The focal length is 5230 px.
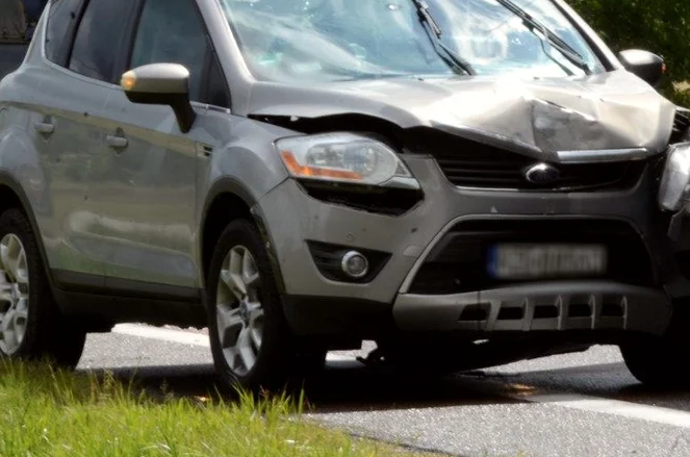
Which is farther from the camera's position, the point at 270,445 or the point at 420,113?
the point at 420,113

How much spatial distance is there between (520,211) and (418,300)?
523 millimetres

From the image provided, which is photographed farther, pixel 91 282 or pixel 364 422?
pixel 91 282

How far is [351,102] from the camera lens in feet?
62.9

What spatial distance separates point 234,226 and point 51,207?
2.98 metres

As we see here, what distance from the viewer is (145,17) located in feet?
72.0

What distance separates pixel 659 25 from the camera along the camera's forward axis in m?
66.5

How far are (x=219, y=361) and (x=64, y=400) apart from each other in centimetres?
231

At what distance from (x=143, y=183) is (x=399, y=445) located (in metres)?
4.17

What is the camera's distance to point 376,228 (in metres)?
18.8

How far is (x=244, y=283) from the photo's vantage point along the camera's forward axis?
19462 millimetres

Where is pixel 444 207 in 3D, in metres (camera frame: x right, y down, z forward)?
(0.36, -0.07, 18.84)

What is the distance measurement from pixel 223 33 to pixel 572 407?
2233mm

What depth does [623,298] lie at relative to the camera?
19366 millimetres

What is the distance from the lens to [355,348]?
1960cm

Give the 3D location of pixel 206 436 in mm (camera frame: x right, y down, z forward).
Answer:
(-397, 597, 15004)

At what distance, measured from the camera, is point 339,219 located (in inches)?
738

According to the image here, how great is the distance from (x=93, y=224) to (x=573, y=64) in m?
2.12

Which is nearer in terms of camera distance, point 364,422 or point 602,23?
point 364,422

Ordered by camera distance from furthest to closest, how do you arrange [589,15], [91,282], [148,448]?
[589,15] → [91,282] → [148,448]

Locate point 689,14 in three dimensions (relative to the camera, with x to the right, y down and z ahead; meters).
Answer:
(4.40, -2.74, 66.74)

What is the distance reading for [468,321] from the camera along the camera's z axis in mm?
18937

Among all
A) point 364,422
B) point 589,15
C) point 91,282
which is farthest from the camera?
point 589,15
